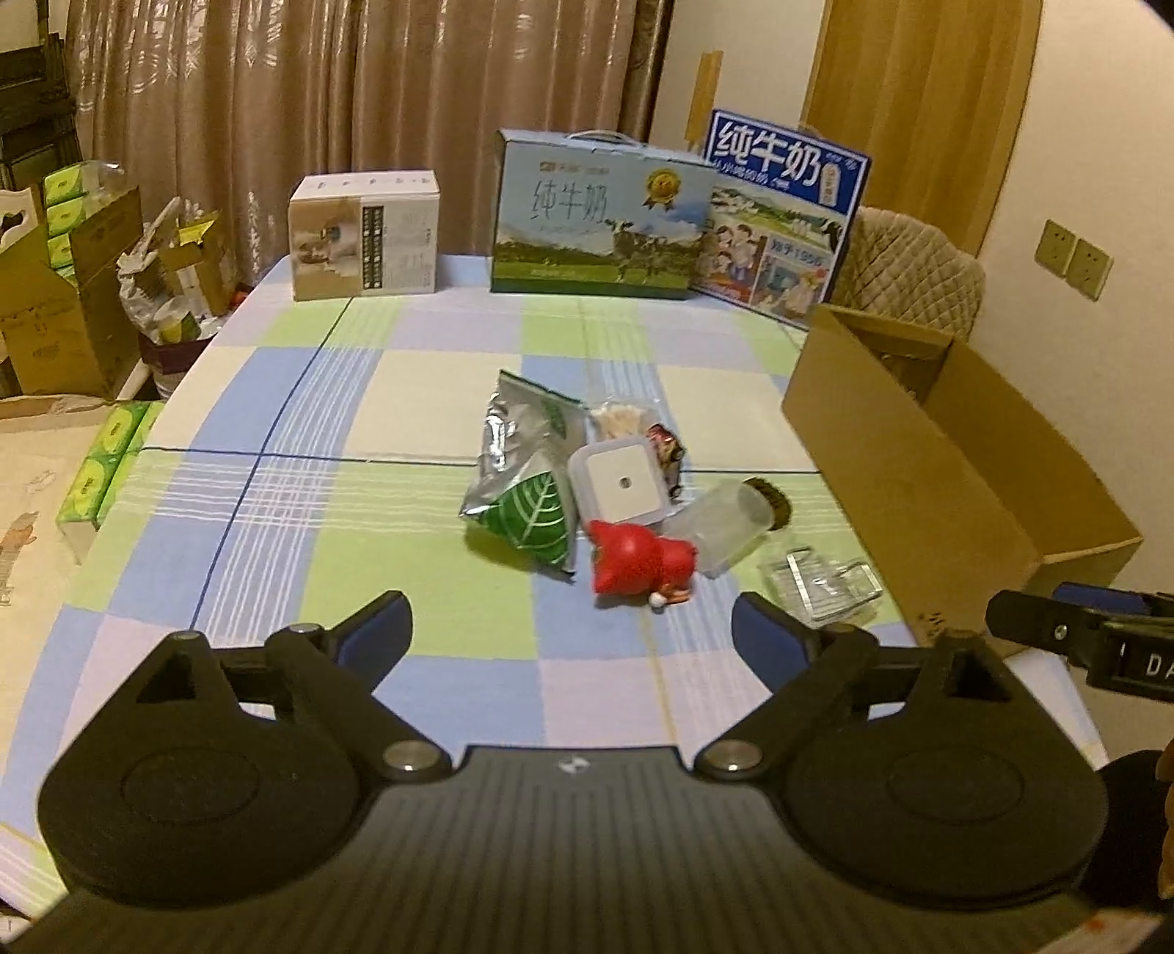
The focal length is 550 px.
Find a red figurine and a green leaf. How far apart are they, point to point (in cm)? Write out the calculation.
Red figurine: pixel (637, 561), depth ≈ 33.2 cm
Green leaf: pixel (527, 514), depth ≈ 35.9 cm
Gap across the image ≈ 7.4 cm
Depth gap = 35.9 - 33.2 = 2.7 cm
Distance = √(gap across the image² + depth gap²) = √(7.4² + 2.7²) = 7.9 cm
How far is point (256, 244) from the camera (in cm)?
136.3
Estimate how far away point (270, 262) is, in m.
1.41
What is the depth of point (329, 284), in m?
0.60
